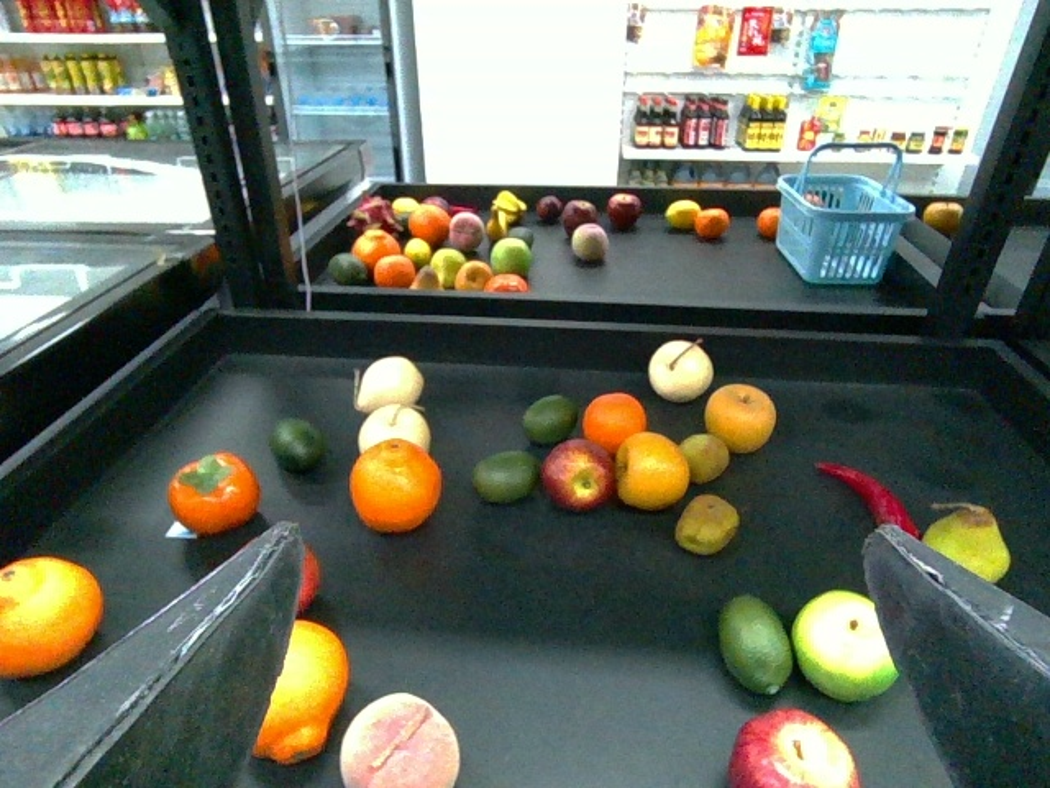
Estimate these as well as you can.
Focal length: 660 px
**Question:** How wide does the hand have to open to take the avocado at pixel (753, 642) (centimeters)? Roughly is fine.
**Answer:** The avocado at pixel (753, 642): about 6 cm.

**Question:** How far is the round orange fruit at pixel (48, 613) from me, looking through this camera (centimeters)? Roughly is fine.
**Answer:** It's roughly 53 cm from the lens.

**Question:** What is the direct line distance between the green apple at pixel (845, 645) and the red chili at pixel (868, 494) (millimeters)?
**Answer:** Approximately 265 mm.

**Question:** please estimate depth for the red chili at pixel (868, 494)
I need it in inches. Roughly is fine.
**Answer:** The depth is 29 in.

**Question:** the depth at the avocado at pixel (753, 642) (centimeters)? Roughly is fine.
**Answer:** Around 54 cm.

